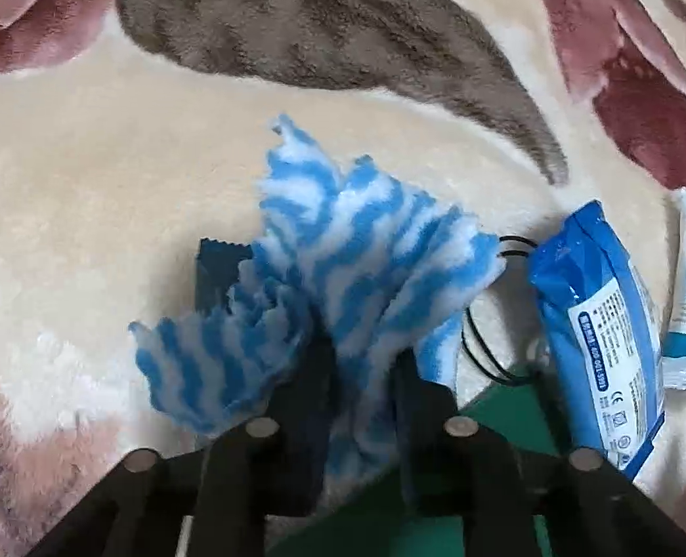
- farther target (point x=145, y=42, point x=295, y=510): Point x=145, y=42
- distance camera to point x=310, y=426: 0.083 m
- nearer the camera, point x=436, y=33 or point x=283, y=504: Point x=283, y=504
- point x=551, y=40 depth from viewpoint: 0.194 m
